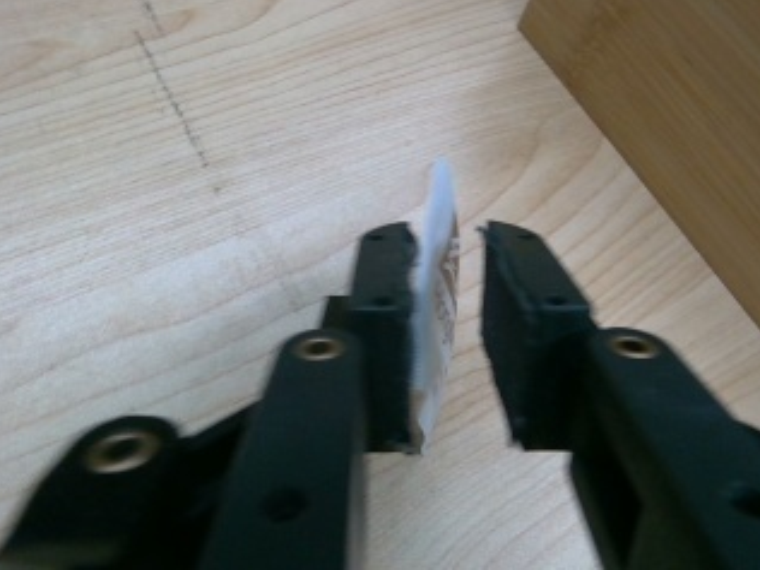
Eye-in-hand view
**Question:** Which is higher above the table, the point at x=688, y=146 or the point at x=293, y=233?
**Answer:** the point at x=688, y=146

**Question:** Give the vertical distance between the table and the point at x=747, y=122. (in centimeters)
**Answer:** 4.5 cm

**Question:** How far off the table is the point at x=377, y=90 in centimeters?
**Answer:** 0.0 cm

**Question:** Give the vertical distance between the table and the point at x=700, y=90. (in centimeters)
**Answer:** 4.0 cm

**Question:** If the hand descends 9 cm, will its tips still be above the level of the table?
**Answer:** no

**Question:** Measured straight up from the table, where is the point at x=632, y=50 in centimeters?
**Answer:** 3.2 cm

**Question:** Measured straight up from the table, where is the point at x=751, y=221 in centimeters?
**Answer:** 2.5 cm

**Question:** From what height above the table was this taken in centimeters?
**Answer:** 14.9 cm

